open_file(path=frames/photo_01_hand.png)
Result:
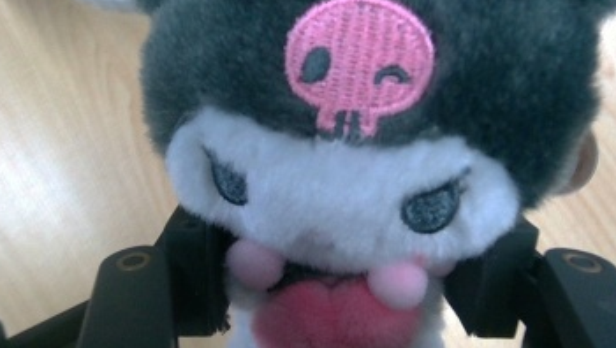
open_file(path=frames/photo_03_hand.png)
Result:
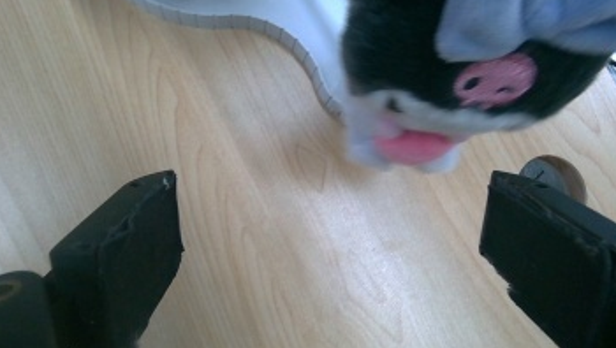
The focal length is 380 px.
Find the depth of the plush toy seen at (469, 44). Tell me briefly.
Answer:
Around 10 cm.
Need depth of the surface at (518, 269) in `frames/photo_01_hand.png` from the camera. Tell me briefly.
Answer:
Approximately 7 cm.
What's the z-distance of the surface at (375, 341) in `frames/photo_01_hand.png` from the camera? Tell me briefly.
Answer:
7 cm from the camera.
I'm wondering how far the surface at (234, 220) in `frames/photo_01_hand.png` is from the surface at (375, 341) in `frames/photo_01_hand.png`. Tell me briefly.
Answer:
It comes to 3 cm.
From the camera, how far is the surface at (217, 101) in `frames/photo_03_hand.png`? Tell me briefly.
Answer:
Close to 23 cm.
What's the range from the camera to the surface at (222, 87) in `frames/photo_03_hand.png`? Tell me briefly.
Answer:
23 cm or so.
